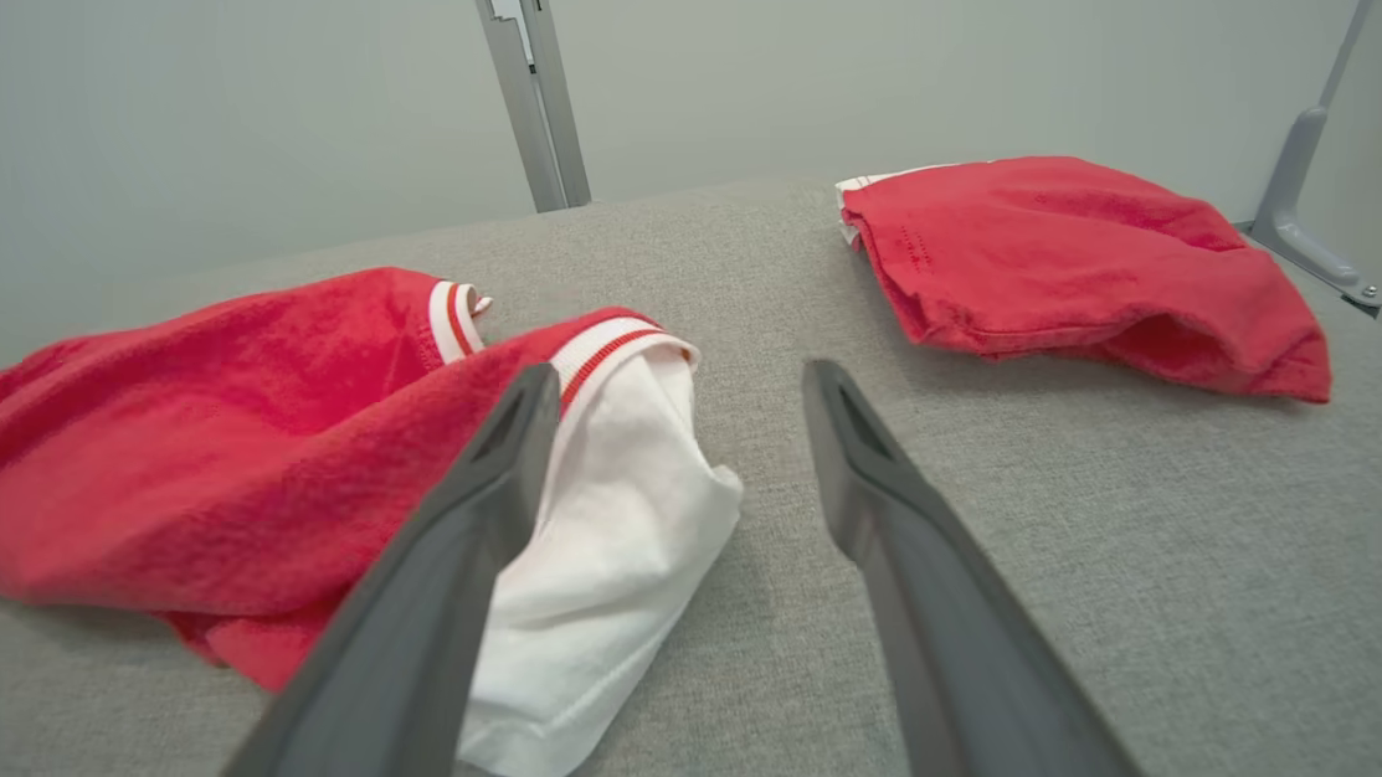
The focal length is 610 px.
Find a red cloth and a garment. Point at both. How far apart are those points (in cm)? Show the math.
Red cloth: at (1052, 256), depth ≈ 23.6 cm
Garment: at (175, 473), depth ≈ 21.5 cm
Difference in the image plane ≈ 33.6 cm
Depth difference = 23.6 − 21.5 = 2.1 cm
Total distance = √(difference in the image plane² + depth difference²) = √(33.6² + 2.1²) = 33.7 cm
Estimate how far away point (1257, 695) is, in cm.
15.3
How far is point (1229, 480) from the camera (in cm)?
20.0
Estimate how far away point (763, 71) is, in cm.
71.3
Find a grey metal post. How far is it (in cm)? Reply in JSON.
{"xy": [1279, 231], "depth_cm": 83.6}
